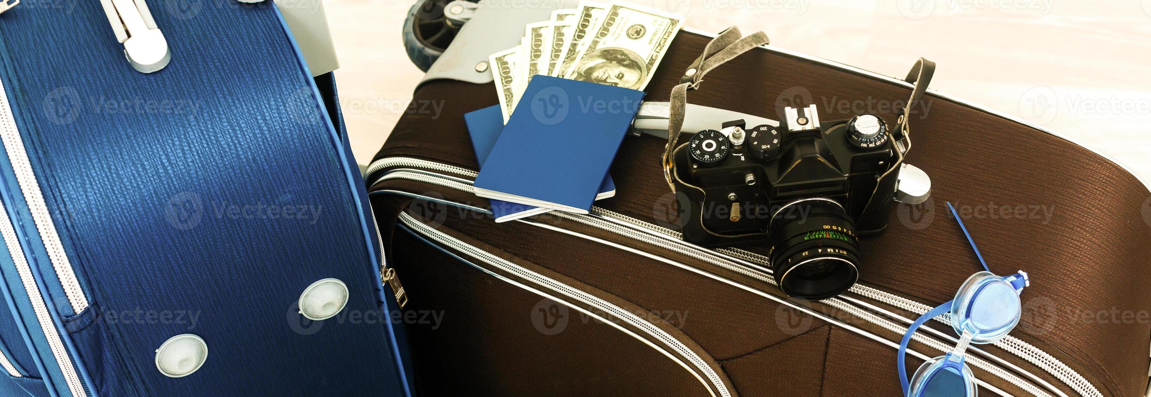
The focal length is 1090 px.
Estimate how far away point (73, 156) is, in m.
0.577
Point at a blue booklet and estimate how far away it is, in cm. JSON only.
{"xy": [558, 144], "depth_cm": 75.4}
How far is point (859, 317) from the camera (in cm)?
66.1
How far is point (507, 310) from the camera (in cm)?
75.1
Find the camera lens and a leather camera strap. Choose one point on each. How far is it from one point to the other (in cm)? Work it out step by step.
Camera lens: at (814, 248), depth ≈ 62.9 cm
Leather camera strap: at (694, 80), depth ≈ 70.3 cm
Gap in the image plane ≈ 12.1 cm
Depth gap = 70.3 - 62.9 = 7.4 cm
Total distance = √(gap in the image plane² + depth gap²) = √(12.1² + 7.4²) = 14.2 cm
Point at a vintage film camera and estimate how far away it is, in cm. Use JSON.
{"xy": [797, 192], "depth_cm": 65.4}
